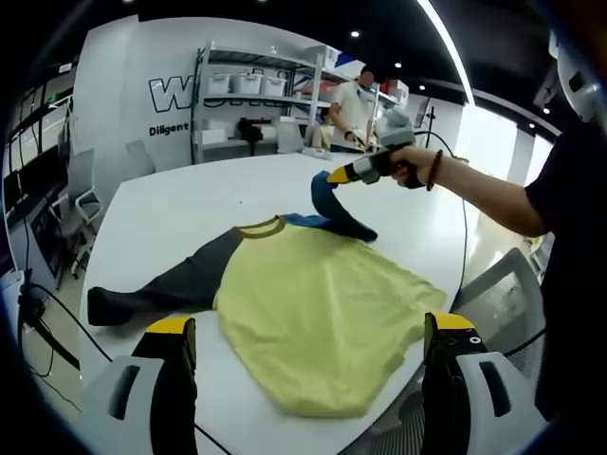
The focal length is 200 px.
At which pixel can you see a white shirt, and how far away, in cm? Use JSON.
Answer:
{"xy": [353, 107], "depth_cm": 148.5}

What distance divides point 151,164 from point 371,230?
2.082 m

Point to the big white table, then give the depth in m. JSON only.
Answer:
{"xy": [189, 203], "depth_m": 0.545}

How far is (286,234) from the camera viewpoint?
1.481 feet

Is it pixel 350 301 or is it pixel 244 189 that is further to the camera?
pixel 244 189

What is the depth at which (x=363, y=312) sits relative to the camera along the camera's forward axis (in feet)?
0.952

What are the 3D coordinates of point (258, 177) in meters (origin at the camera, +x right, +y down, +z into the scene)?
(-0.204, -0.203, 0.796)

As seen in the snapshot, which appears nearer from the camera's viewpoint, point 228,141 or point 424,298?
point 424,298

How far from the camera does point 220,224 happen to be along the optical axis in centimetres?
46.6

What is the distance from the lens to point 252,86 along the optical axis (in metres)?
1.766

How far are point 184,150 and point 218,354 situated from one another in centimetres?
265.8

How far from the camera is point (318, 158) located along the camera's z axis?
1259mm

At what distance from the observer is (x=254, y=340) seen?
0.230 m

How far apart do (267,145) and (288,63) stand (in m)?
1.243

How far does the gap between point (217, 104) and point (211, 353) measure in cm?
281.4

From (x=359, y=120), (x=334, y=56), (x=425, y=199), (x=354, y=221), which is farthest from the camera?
(x=334, y=56)

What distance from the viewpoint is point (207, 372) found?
0.176 meters

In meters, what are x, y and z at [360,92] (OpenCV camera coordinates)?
(0.465, -1.179, 1.433)

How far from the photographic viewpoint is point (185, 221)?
45.8 cm

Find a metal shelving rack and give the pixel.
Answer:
(248, 99)
